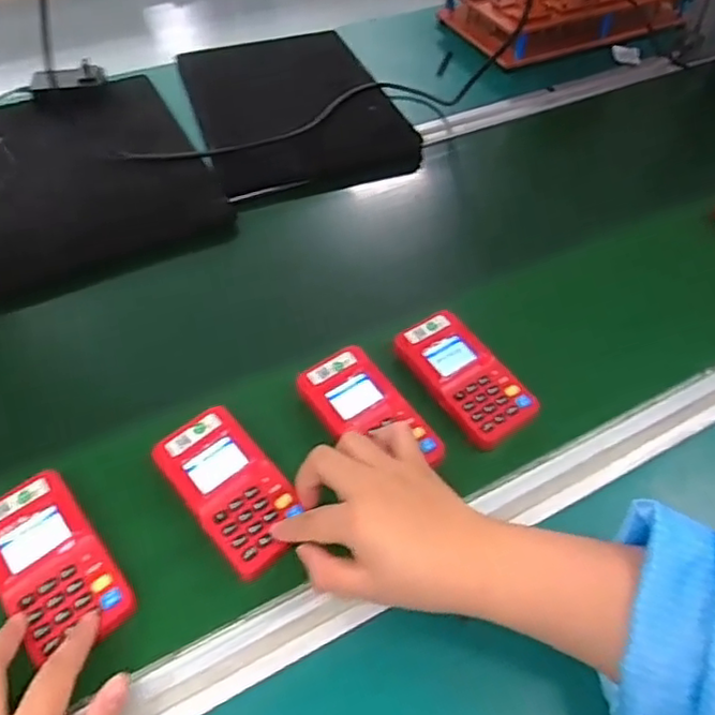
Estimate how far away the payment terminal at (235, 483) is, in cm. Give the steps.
Opposite edges: (182, 425), (281, 556)
True span ≈ 11.8 cm
Apparent span = √((281 - 182)² + (556 - 425)²) = 164 px
Focal length ≈ 660 px
Distance = focal length · true span / apparent span = 660 · 11.8 / 164 = 47.5 cm
